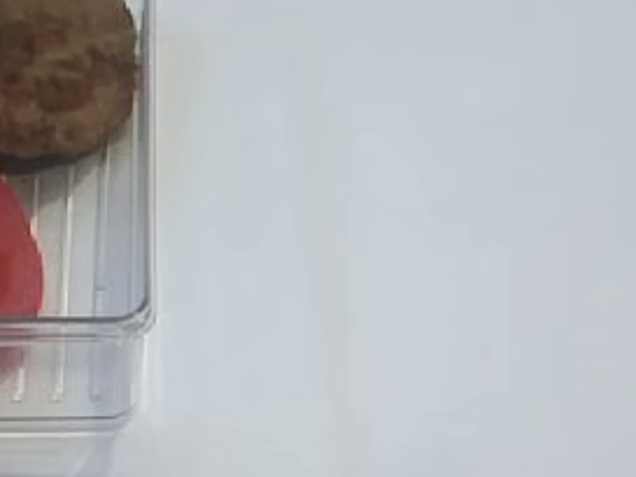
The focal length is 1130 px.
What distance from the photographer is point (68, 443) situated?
30.4cm

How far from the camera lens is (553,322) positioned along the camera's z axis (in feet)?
1.149

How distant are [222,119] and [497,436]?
0.148m

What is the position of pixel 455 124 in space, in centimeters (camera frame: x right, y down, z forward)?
(4.6, -3.9, 40.5)

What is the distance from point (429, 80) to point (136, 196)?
11.9cm

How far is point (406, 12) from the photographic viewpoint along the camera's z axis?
44.5 cm

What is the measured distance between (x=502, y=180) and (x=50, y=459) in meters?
0.178

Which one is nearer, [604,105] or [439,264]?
[439,264]

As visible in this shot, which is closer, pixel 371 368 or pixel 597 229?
pixel 371 368

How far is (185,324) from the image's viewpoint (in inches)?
13.21

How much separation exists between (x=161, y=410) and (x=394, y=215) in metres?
0.106

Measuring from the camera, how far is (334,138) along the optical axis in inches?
15.56

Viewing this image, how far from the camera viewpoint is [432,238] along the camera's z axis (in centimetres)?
36.8

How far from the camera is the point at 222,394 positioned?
0.320m

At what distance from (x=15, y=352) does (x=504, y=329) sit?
0.473 feet

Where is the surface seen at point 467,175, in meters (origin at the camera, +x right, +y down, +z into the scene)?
(0.049, -0.020, 0.389)

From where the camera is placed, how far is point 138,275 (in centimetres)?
34.0

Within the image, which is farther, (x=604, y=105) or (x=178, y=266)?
(x=604, y=105)

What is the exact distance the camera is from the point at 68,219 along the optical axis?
1.170 feet

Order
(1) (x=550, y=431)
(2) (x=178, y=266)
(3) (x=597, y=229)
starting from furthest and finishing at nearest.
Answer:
(3) (x=597, y=229) > (2) (x=178, y=266) > (1) (x=550, y=431)

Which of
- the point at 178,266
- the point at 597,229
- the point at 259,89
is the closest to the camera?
the point at 178,266

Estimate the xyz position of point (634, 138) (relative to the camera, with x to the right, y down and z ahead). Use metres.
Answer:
(0.106, -0.033, 0.407)

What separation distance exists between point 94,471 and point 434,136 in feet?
0.564
